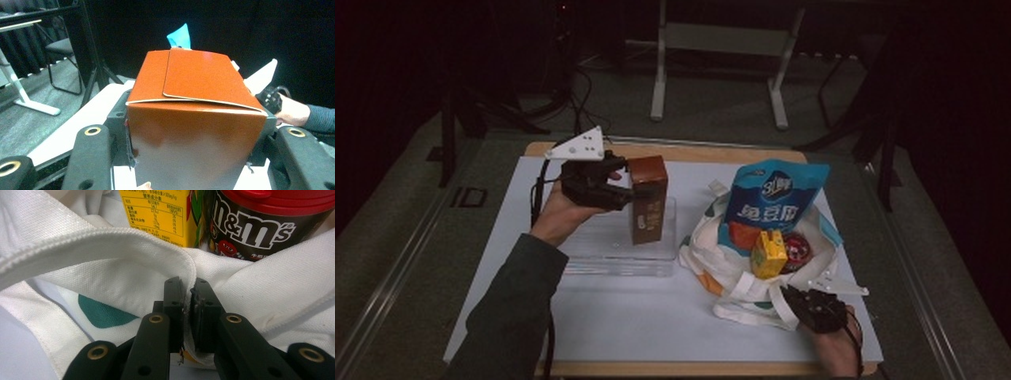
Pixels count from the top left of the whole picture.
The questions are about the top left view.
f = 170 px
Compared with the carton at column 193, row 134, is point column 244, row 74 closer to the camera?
no
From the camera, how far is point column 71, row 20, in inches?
49.0 inches
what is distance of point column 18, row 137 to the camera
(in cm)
123.0 centimeters
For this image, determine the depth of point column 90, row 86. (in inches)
59.2 inches
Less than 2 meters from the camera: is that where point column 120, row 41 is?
yes
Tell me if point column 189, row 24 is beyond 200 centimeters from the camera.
no
